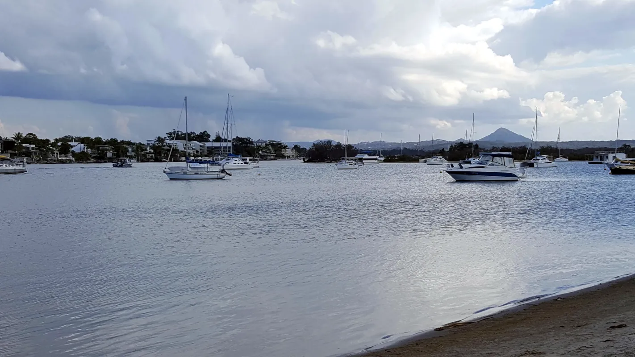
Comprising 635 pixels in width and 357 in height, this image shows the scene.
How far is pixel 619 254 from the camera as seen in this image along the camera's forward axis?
643 inches

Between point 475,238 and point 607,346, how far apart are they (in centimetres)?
1369

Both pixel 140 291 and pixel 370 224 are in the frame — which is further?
pixel 370 224

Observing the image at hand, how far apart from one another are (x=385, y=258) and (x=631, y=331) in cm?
938

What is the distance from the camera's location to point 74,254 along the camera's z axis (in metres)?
17.7

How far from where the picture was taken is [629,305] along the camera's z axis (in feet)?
30.8

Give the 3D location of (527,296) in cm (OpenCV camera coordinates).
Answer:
(468, 262, 1164)

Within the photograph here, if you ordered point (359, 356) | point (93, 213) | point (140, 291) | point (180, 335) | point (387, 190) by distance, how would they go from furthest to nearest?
1. point (387, 190)
2. point (93, 213)
3. point (140, 291)
4. point (180, 335)
5. point (359, 356)

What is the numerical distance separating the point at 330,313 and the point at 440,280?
4.00 metres

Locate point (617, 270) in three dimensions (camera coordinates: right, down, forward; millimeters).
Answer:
(7989, 2445, 13906)

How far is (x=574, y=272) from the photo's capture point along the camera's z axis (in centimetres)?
1390

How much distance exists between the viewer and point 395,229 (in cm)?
2311

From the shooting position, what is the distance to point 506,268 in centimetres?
1473

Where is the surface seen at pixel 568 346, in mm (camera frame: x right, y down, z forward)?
(3368, 2253, 7012)

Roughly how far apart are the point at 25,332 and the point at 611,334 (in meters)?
9.88

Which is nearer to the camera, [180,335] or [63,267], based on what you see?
[180,335]

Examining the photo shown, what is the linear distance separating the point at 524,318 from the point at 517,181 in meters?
55.6

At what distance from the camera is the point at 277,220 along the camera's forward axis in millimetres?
27047

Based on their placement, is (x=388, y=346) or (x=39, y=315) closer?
(x=388, y=346)

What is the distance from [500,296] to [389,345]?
4.39 metres

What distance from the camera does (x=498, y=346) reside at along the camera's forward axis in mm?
7406

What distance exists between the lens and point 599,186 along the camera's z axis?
53438 millimetres

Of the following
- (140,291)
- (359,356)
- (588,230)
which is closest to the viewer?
(359,356)
